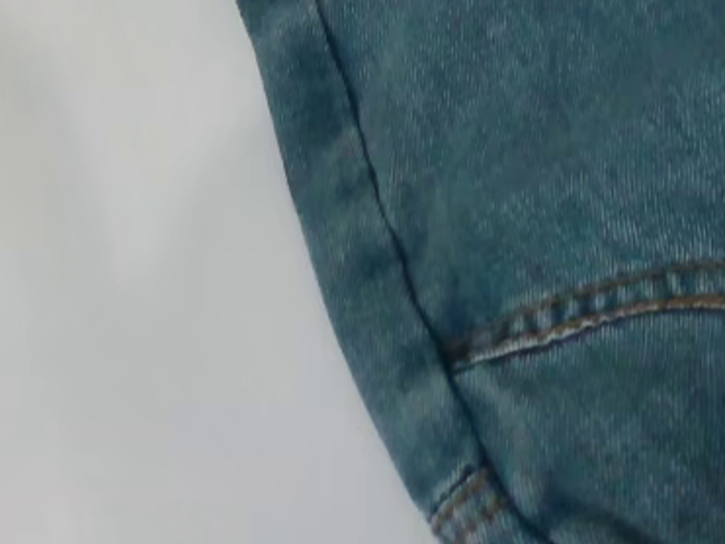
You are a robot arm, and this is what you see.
(1) Estimate how far from the lens the spot at pixel (520, 345) is. Report lengths in centimetres.
Solution: 25.4 centimetres
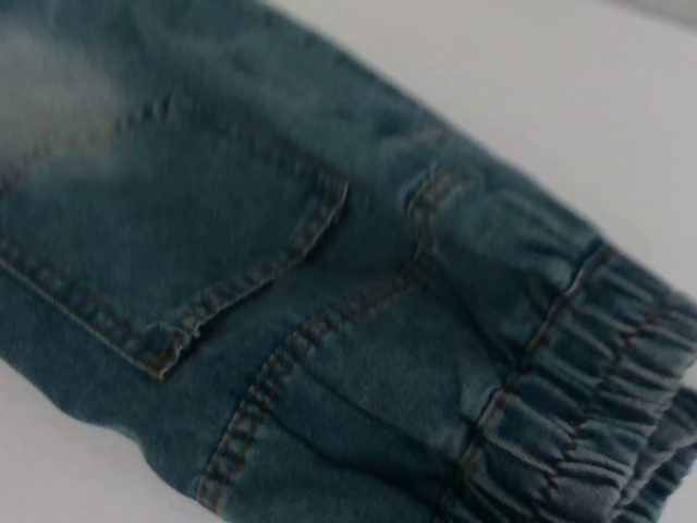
(2) Estimate how far from the lens the spot at pixel (482, 94) is. Report lengths in centimetres.
Solution: 30.9 centimetres
